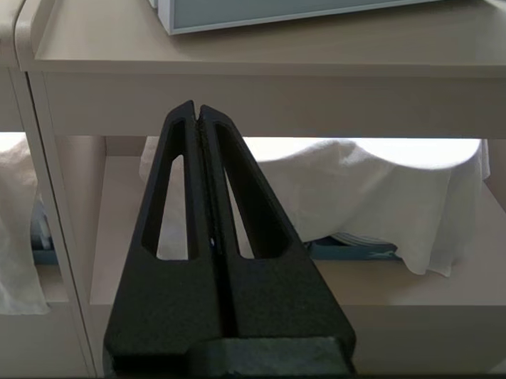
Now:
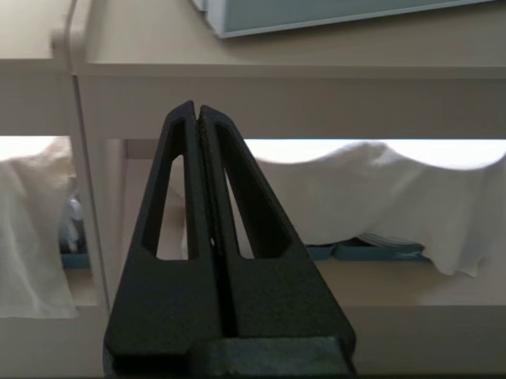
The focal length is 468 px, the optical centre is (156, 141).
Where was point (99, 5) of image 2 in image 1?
[56, 1]
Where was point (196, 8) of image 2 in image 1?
[150, 5]
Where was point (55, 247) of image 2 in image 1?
[26, 244]
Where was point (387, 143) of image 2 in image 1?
[356, 142]
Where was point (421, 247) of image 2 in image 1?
[394, 247]
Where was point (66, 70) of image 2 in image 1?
[15, 66]
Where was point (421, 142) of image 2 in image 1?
[391, 141]
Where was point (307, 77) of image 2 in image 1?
[257, 75]
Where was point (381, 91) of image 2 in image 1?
[333, 89]
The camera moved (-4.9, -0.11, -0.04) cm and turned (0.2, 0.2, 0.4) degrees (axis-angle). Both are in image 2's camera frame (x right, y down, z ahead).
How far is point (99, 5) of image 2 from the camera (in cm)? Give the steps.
Same point in image 1: (56, 1)
Lens distortion: small
Corrected for the turn = (56, 1) rotated by (-0.2, -0.2, -0.4) degrees = (53, 3)
Shift in x = 53 - 99 = -46 px
Pixels from centre = 53 - 156 = -103 px
Depth = (focal length * move right - pixels from centre * move ahead) / shift = (468 * (-4.9) - (-103) * (-0.04)) / (-46) = (-2293.2 - 4.12) / (-46) = -2297.32 / (-46) = 49.9 cm
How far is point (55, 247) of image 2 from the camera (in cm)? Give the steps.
Same point in image 1: (26, 244)
Lens distortion: small
Corrected for the turn = (26, 244) rotated by (-0.2, -0.2, -0.4) degrees = (25, 247)
Shift in x = 25 - 55 = -30 px
Pixels from centre = 25 - 156 = -131 px
Depth = (focal length * move right - pixels from centre * move ahead) / shift = (468 * (-4.9) - (-131) * (-0.04)) / (-30) = (-2293.2 - 5.24) / (-30) = -2298.44 / (-30) = 76.6 cm
